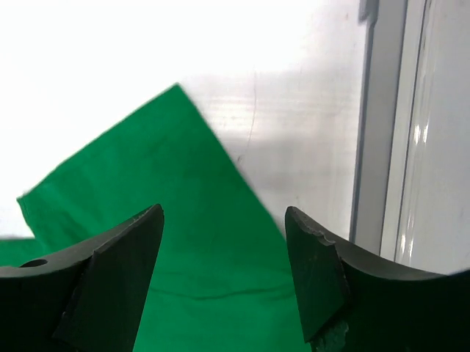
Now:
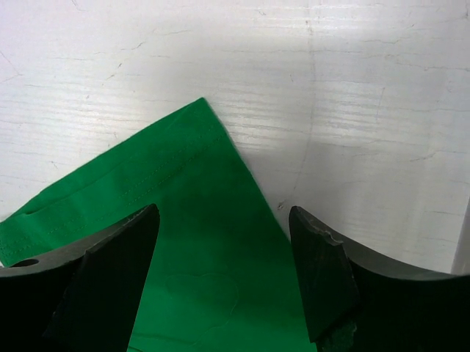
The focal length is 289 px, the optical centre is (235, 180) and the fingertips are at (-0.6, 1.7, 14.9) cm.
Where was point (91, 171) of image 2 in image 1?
[96, 146]
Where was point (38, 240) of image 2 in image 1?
[56, 206]
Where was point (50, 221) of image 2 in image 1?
[66, 188]
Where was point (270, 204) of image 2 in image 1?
[232, 158]
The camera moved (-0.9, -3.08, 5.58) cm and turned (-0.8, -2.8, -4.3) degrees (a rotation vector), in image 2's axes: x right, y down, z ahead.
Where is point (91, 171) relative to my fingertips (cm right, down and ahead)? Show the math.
In image 1: (96, 146)
Lens distortion: small
Without the rotation = (96, 146) rotated by (0.8, 2.8, 4.3) degrees = (116, 133)
Parallax in y = 133 - 171 = -38 px
Pixels from centre = 133 - 180 = -47 px
Depth = (focal length * move down - pixels from centre * move ahead) / parallax = (289 * (-3.08) - (-47) * 5.58) / (-38) = (-890.12 - (-262.26)) / (-38) = -627.86 / (-38) = 16.5 cm
Right of the camera = (x - centre x) * depth / focal length = (91 - 235) * 16.5 / 289 = -8.2 cm
Down from the camera = (y - centre y) * depth / focal length = (171 - 180) * 16.5 / 289 = -0.5 cm
From the fingertips = (right, down, depth) - fingertips = (-8.2, -0.5, 16.5) - (-0.6, 1.7, 14.9) = (-7.6, -2.2, 1.6) cm
Would the fingertips close on that exact spot? no
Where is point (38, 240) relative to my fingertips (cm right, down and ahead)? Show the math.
In image 1: (56, 206)
Lens distortion: small
Without the rotation = (56, 206) rotated by (0.8, 2.8, 4.3) degrees = (74, 189)
Parallax in y = 189 - 240 = -51 px
Pixels from centre = 189 - 180 = 9 px
Depth = (focal length * move down - pixels from centre * move ahead) / parallax = (289 * (-3.08) - 9 * 5.58) / (-51) = (-890.12 - 50.22) / (-51) = -940.34 / (-51) = 18.4 cm
Right of the camera ≈ -12.7 cm
Down from the camera ≈ 3.9 cm
From the fingertips = (right, down, depth) - fingertips = (-12.7, 3.9, 18.4) - (-0.6, 1.7, 14.9) = (-12.1, 2.2, 3.5) cm
Would the fingertips close on that exact spot? no
